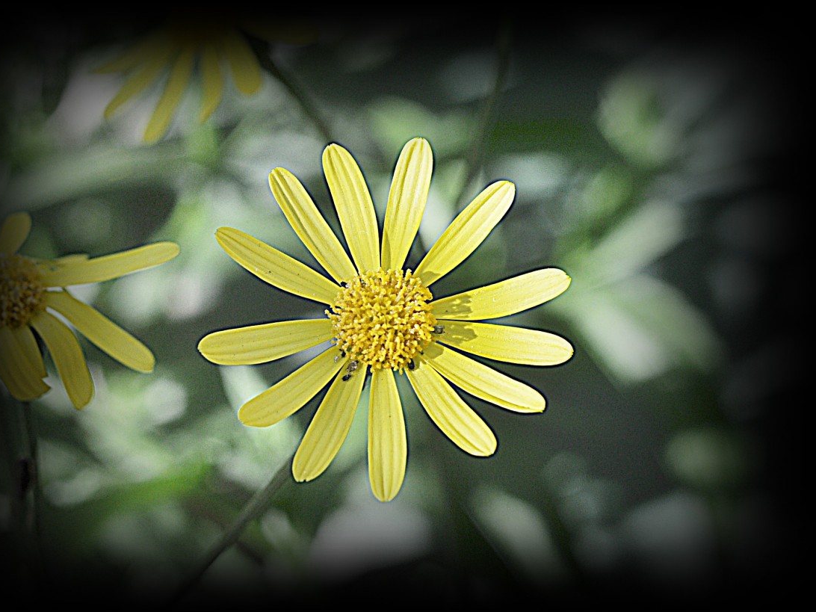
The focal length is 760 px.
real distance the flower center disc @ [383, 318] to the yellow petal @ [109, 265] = 4cm
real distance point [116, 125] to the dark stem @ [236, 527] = 6cm
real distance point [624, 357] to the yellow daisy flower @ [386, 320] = 4cm
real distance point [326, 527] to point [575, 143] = 6cm
